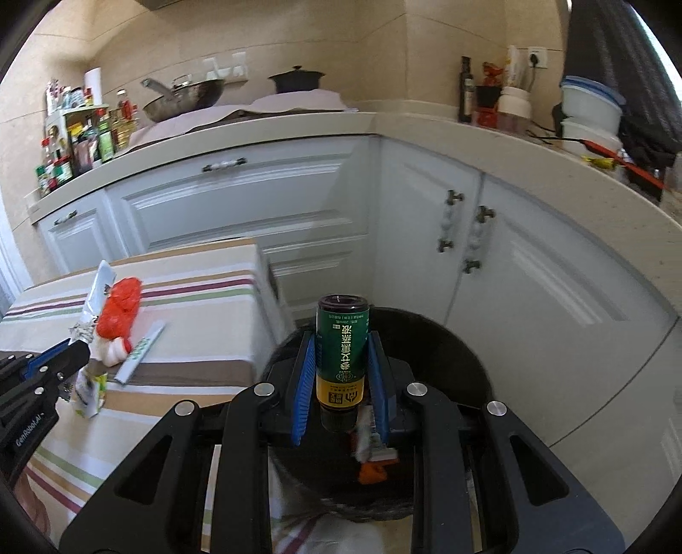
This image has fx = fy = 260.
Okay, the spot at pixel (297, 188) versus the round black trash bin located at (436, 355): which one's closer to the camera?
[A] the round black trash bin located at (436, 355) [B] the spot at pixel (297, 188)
[A]
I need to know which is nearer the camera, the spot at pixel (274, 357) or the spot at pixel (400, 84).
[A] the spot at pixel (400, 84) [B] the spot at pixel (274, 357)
[B]
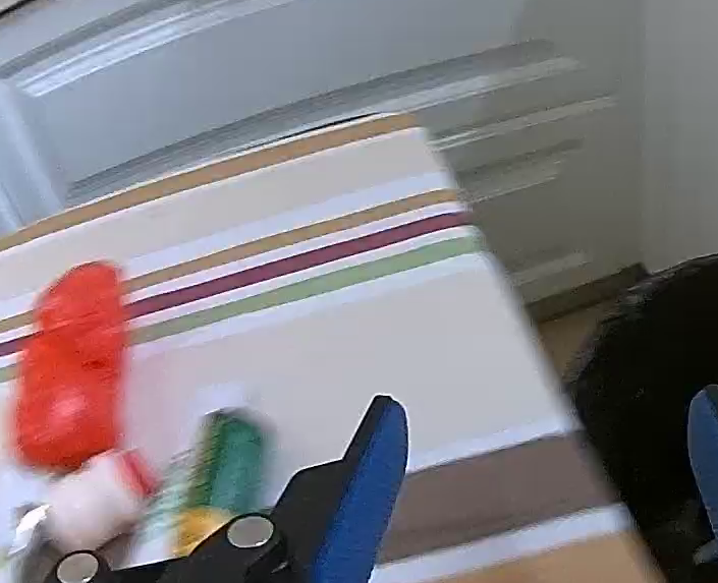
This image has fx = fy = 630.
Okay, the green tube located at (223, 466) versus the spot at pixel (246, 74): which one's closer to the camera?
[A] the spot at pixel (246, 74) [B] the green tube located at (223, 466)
[B]
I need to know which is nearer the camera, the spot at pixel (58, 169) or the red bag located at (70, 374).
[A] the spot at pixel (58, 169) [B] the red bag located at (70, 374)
[B]
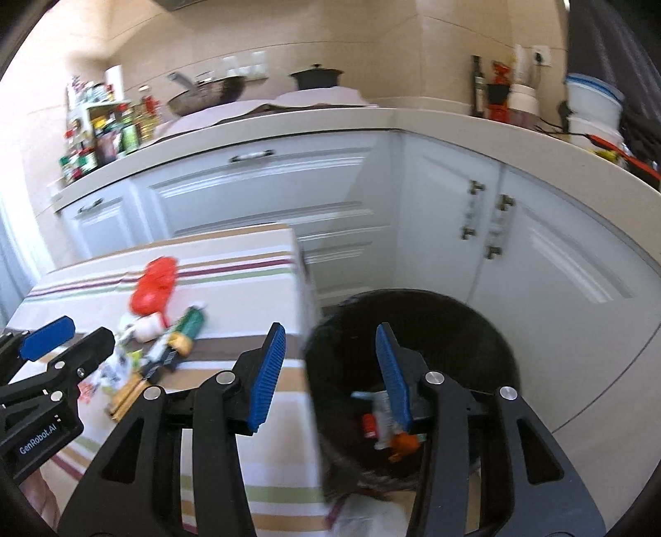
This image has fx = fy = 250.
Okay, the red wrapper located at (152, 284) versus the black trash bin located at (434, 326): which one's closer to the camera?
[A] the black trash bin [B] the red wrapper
[B]
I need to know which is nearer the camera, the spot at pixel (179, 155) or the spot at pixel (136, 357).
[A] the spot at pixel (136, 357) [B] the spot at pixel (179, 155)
[A]
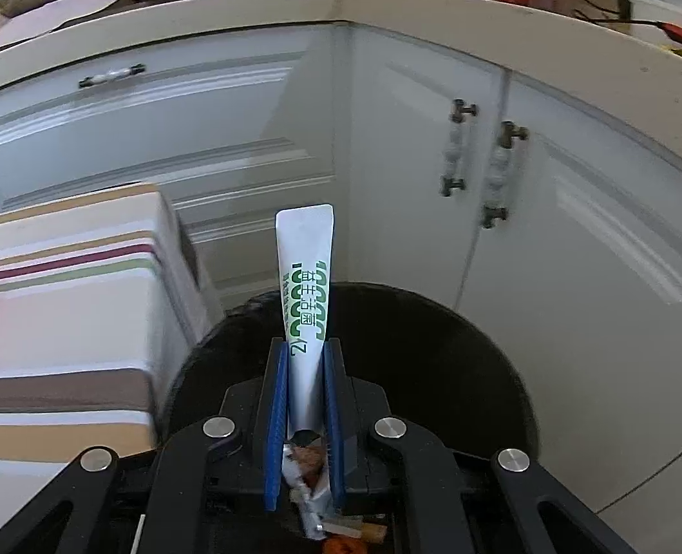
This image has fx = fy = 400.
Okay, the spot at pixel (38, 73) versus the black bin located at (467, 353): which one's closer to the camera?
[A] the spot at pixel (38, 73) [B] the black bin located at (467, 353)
[B]
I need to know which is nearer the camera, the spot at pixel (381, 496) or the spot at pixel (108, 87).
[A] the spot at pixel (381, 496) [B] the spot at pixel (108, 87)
[A]
